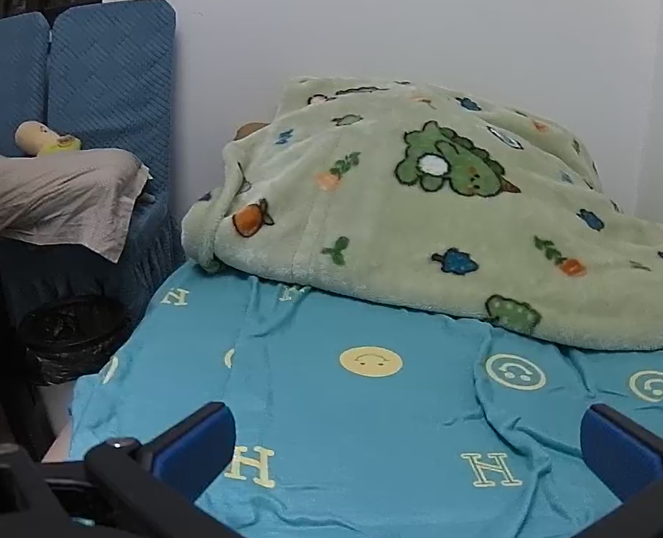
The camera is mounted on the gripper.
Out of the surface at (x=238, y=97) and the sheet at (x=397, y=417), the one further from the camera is the surface at (x=238, y=97).
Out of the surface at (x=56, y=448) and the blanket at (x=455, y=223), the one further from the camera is the blanket at (x=455, y=223).
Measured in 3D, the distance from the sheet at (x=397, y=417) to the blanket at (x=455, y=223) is 33 cm.
